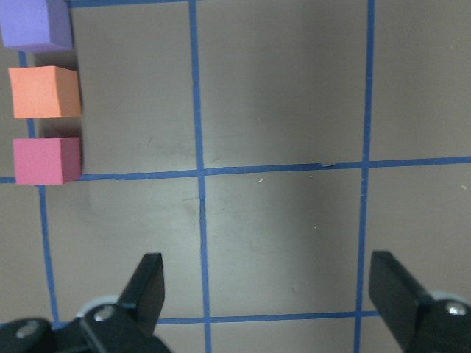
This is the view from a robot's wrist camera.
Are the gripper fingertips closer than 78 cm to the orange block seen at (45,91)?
Yes
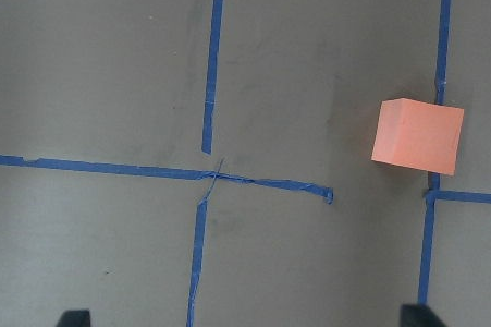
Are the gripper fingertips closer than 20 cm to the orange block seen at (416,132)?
No
